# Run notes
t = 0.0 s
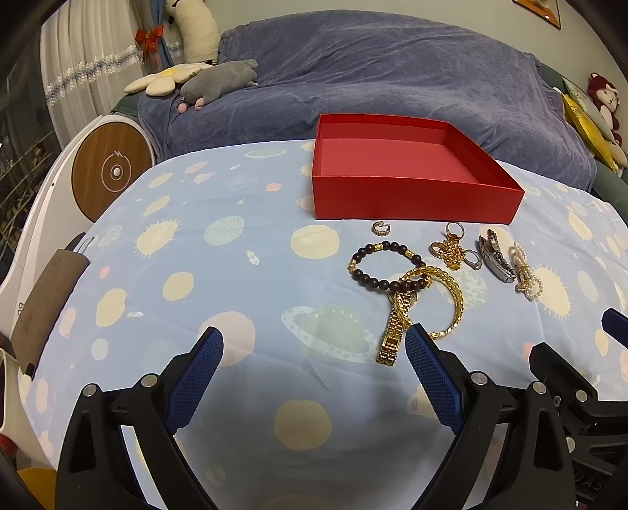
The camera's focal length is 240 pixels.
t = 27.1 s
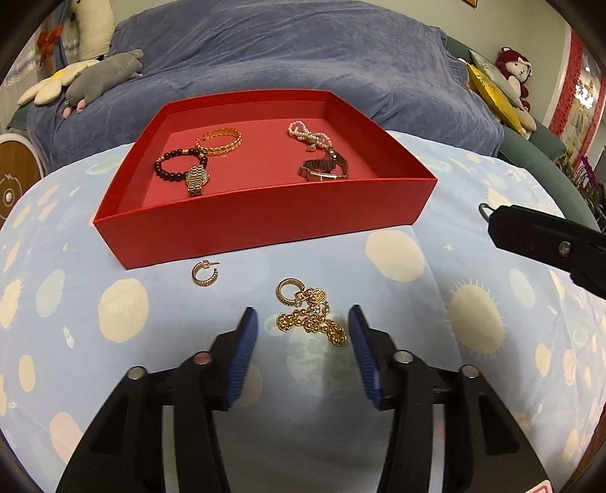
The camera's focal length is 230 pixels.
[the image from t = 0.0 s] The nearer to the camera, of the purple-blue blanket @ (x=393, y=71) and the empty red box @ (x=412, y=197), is the empty red box.
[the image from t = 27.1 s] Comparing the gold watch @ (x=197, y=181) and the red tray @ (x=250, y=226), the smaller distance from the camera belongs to the red tray.
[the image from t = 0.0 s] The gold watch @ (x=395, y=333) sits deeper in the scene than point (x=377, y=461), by 5 centimeters.
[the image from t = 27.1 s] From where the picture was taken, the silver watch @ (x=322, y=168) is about 21 centimeters away.
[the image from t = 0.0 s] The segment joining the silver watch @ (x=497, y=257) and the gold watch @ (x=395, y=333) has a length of 14 centimeters.
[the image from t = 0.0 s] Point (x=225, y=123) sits 80 centimeters from the camera.
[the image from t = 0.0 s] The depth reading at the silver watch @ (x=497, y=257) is 19 centimeters.
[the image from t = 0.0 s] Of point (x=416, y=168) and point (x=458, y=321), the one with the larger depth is point (x=416, y=168).
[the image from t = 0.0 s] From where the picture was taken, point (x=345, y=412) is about 13 centimeters away.
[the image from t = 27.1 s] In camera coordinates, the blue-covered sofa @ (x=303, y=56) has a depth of 75 centimeters.
